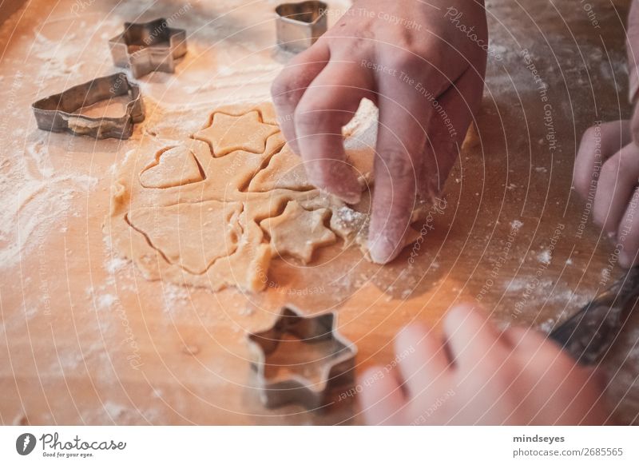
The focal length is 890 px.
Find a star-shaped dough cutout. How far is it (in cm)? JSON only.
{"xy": [236, 133], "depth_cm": 55.6}
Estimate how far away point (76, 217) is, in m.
0.517
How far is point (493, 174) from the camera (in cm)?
54.6
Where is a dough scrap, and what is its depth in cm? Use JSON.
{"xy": [227, 201], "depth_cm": 52.1}
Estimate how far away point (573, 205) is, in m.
0.521
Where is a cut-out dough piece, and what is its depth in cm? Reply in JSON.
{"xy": [191, 232], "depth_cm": 50.6}
